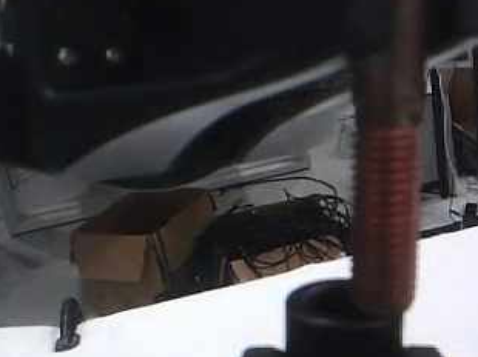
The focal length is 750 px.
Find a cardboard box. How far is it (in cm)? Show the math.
Position in the image: (127, 251)
Edges: (77, 264), (200, 235)
Size in pixels = √((200 − 77)² + (264 − 235)²) = 126 px
Physical size ≈ 34.2 cm
Depth = focal length × physical size / size in pixels = 750 × 34.2 / 126 = 203.6 cm
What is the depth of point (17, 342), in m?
0.704
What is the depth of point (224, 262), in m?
2.007
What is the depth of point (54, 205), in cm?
305.2
